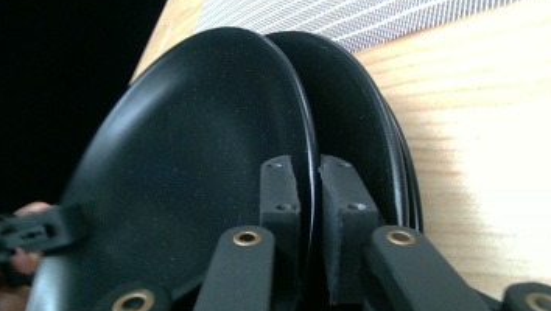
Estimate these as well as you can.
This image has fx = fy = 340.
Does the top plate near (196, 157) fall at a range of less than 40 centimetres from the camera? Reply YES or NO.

YES

